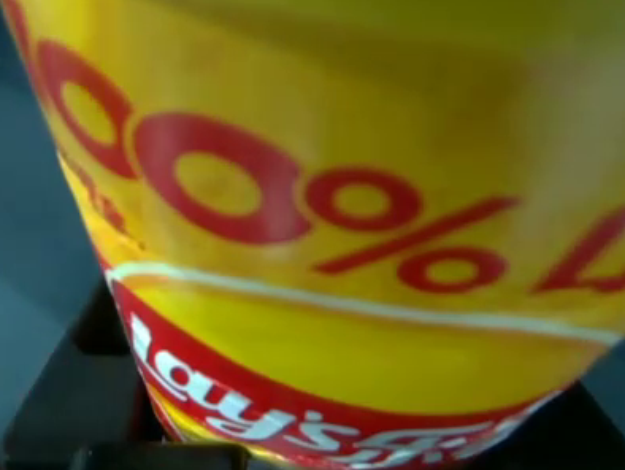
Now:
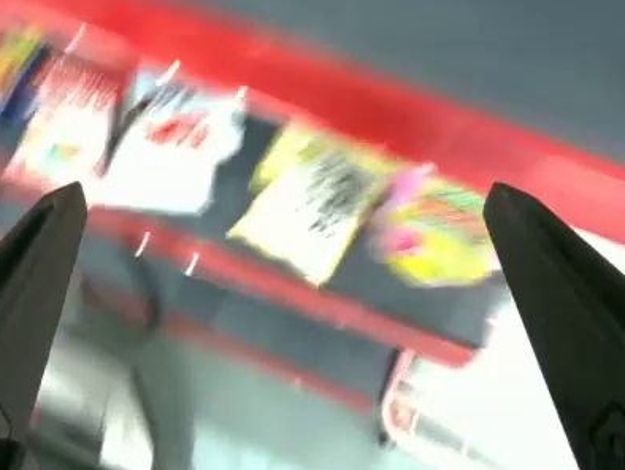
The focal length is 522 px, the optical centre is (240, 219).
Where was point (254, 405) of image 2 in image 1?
out of view
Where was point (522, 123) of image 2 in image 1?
out of view
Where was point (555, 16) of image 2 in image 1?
out of view
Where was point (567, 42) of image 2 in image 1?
out of view
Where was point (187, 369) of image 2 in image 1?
out of view
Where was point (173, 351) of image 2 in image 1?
out of view
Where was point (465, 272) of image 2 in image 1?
out of view
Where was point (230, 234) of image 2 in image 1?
out of view
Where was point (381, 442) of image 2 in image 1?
out of view
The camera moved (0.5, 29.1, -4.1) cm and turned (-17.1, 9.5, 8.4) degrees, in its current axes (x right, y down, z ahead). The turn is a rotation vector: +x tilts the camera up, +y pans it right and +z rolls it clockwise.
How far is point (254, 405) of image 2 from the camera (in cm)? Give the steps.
Same point in image 1: out of view, so can't triangulate
Depth ≈ 107.6 cm
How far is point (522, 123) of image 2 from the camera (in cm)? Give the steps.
Same point in image 1: out of view, so can't triangulate
Depth ≈ 25.1 cm
